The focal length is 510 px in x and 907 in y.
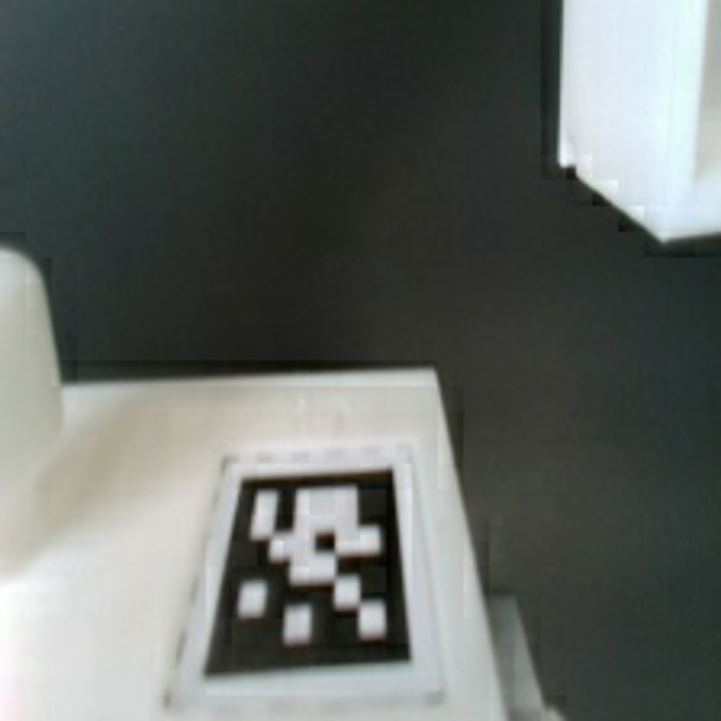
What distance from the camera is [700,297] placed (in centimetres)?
13.1

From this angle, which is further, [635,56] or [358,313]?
[358,313]

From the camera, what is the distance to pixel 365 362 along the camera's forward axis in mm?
131

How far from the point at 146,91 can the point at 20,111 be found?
2.9 centimetres

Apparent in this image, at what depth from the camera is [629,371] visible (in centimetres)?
13.4

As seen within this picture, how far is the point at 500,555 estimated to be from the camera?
5.63 inches

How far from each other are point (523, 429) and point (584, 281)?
26 millimetres

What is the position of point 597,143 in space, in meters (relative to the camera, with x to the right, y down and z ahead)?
(0.047, -0.024, 0.104)

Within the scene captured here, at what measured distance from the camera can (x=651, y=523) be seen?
0.143 meters

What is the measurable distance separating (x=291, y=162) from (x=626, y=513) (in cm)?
10.5

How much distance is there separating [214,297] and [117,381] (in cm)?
2.8

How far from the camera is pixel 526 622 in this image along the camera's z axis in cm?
14.7

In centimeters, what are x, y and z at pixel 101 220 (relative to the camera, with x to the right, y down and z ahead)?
(-6.3, -1.8, 12.2)

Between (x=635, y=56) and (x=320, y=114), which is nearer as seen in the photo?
(x=635, y=56)

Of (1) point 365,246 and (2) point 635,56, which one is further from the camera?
(1) point 365,246

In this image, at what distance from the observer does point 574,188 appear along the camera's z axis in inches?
4.90

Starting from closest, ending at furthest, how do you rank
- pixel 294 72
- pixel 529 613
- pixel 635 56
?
pixel 635 56 < pixel 294 72 < pixel 529 613

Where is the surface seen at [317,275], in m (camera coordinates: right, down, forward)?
(-0.012, -0.011, 0.127)

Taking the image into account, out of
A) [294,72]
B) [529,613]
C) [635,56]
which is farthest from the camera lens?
[529,613]

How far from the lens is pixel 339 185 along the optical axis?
0.123 meters

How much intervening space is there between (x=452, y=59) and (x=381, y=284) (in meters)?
0.034

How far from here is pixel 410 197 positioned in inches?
4.87
